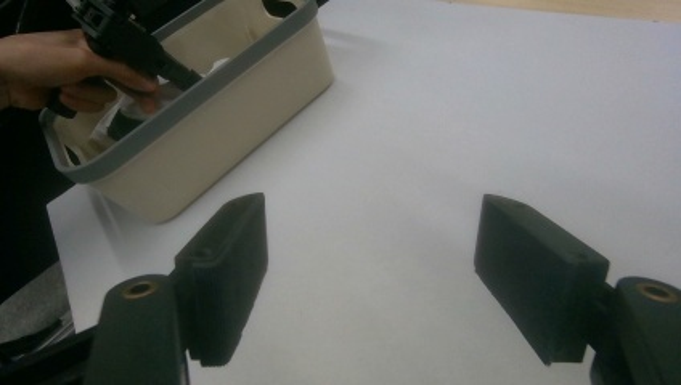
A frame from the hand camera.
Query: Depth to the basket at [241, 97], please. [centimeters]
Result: 30.8
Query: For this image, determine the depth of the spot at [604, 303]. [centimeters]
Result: 6.6
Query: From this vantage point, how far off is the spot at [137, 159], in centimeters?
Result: 27.2
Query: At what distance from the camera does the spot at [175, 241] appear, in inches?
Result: 12.0
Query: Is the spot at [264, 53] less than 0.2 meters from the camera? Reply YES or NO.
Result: NO
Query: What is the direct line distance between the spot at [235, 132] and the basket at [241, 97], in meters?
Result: 0.033
